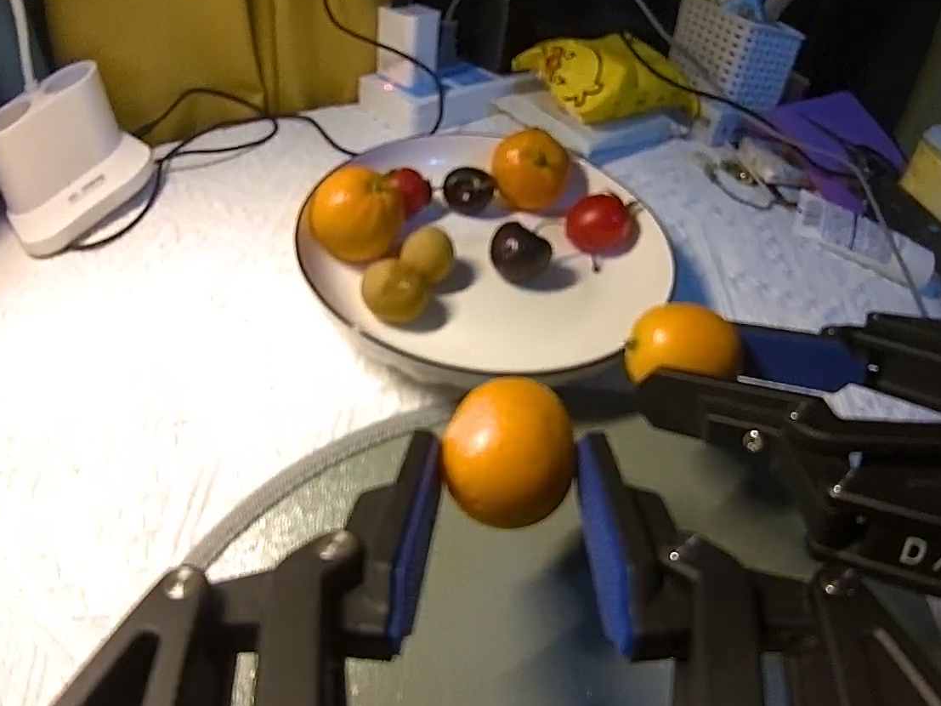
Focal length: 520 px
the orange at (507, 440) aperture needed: 30 mm
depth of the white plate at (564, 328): 232 mm
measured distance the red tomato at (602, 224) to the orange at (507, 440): 173 mm
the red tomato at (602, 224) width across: 36 mm
